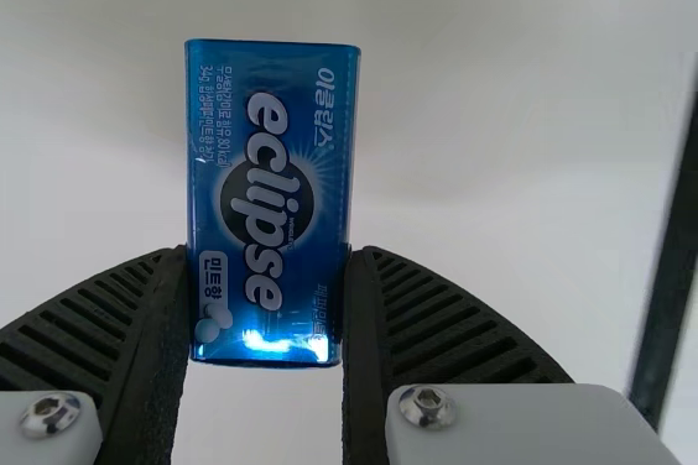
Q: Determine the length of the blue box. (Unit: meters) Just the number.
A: 0.071
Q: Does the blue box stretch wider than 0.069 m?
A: no
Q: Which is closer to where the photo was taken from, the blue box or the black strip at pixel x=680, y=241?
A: blue box
